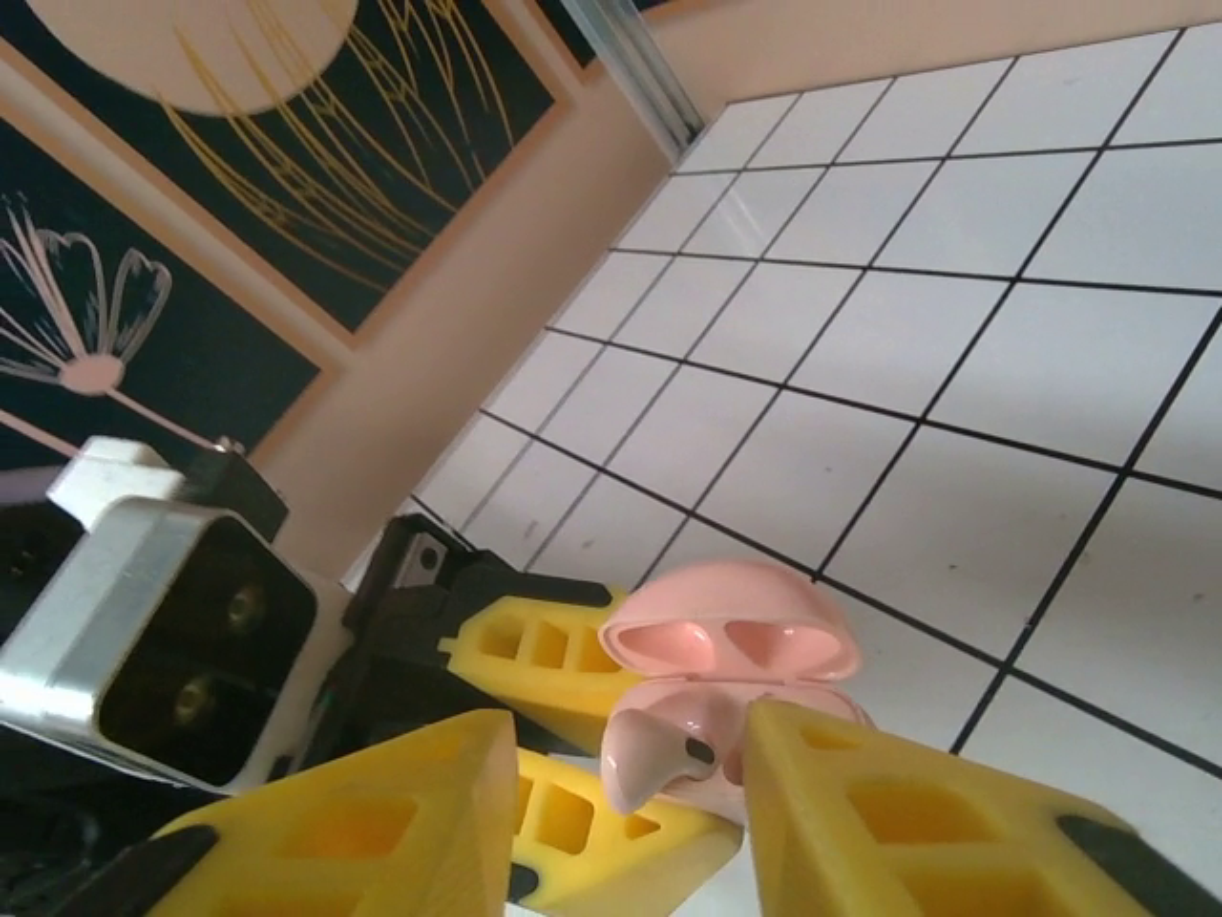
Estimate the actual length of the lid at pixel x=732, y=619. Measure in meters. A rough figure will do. Roughly 0.04 meters.
